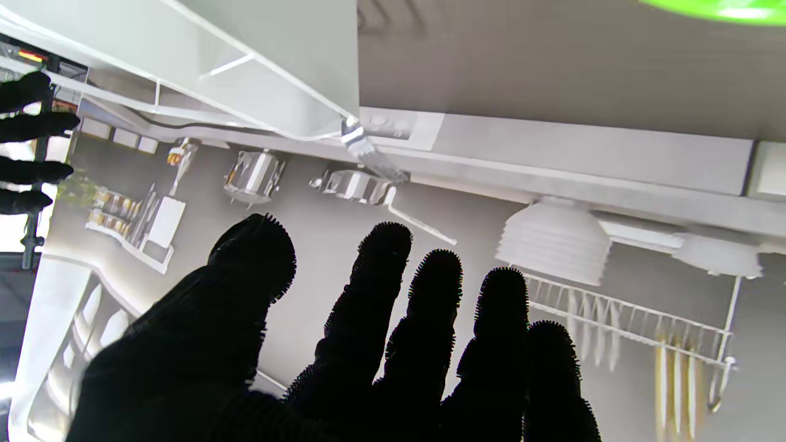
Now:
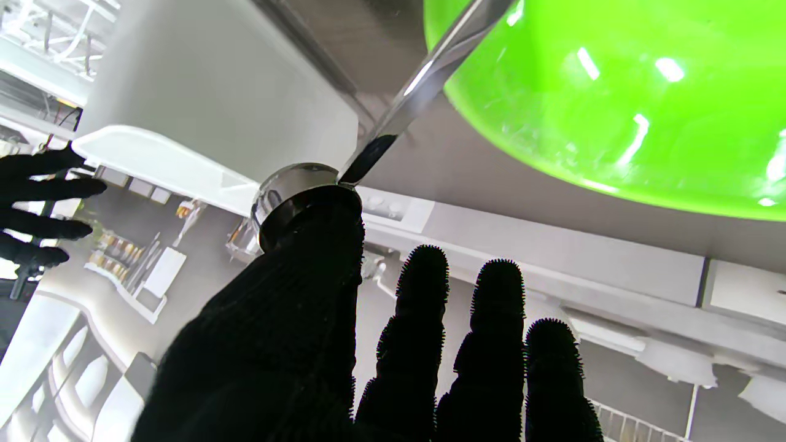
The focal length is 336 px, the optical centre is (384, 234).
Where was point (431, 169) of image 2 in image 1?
[442, 66]
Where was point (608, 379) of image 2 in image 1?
[642, 277]
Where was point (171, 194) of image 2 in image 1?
[158, 142]
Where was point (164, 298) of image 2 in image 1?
[171, 248]
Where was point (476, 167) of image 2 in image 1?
[497, 53]
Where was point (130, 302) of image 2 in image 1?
[137, 256]
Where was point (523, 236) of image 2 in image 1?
[546, 140]
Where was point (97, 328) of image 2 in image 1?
[110, 284]
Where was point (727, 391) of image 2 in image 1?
[775, 280]
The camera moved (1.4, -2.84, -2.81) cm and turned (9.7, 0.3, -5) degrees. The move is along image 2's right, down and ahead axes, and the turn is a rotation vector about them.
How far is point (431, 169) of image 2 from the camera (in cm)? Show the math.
Match in image 1: (442, 66)
Lens distortion: small
With the camera's turn undone = (442, 66) rotated by (-9.7, -0.3, 5) degrees = (448, 137)
Disparity in y = 137 − 169 = -32 px
Pixels from centre = 137 − 234 = -97 px
Depth = (focal length × move down − pixels from centre × move ahead) ÷ disparity = (336 × (-2.84) − (-97) × (-2.81)) ÷ (-32) = (-954.24 − 272.57) ÷ (-32) = -1226.81 ÷ (-32) = 38.3 cm
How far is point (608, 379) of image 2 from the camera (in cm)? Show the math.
Match in image 1: (642, 277)
Lens distortion: small
With the camera's turn undone = (642, 277) rotated by (-9.7, -0.3, 5) degrees = (643, 360)
Disparity in x = 643 − 608 = 35 px
Pixels from centre = 643 − 384 = 259 px
Depth = (focal length × move right − pixels from centre × move ahead) ÷ disparity = (336 × 1.4 − 259 × (-2.81)) ÷ 35 = (470.4 − (-727.79)) ÷ 35 = 1198.19 ÷ 35 = 34.2 cm
